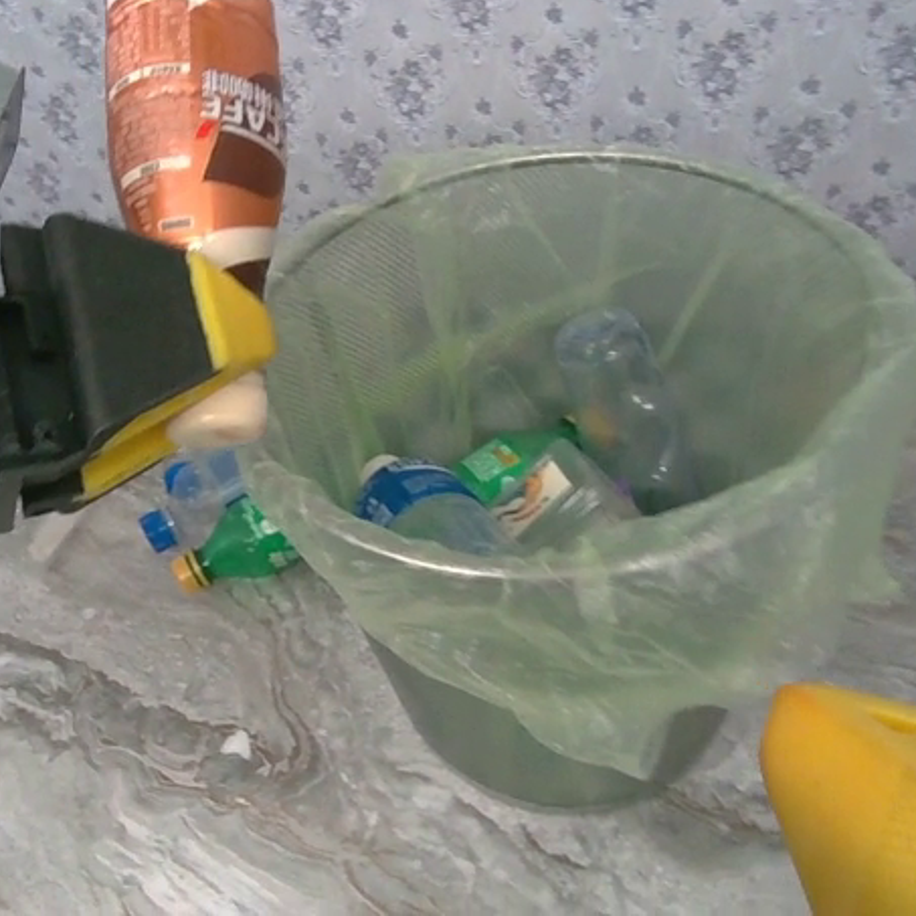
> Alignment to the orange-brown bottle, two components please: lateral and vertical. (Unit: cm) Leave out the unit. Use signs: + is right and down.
-5.6, -5.8
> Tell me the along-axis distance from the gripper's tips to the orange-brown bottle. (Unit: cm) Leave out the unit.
20.0
